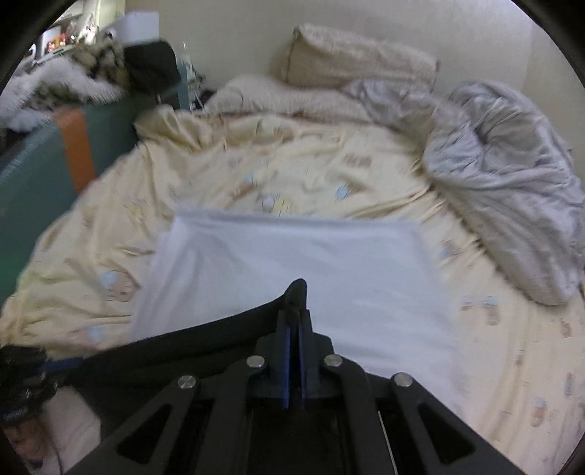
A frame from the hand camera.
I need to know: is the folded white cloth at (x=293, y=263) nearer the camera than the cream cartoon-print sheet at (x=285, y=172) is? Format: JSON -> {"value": true}
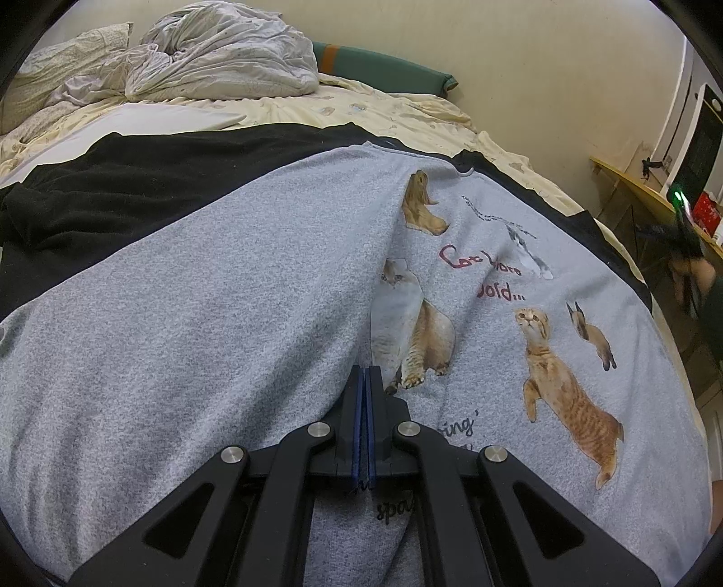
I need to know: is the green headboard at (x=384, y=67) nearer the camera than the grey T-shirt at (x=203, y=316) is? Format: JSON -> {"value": false}
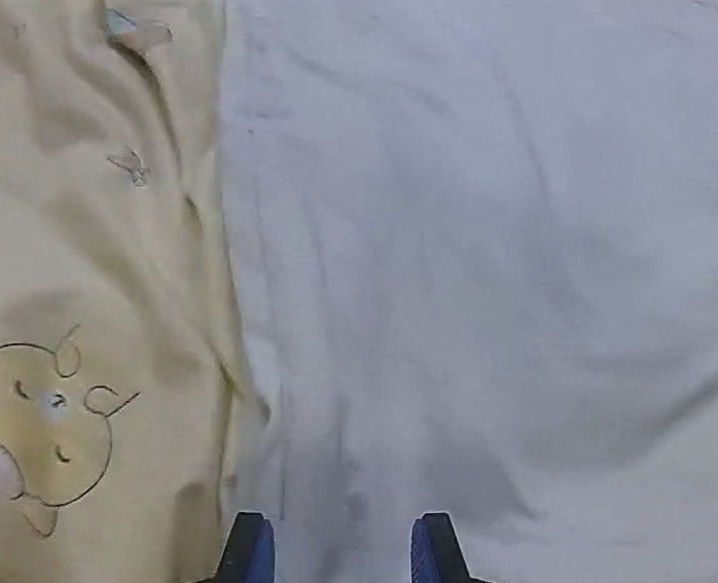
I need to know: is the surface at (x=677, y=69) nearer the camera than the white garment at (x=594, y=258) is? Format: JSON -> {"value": false}
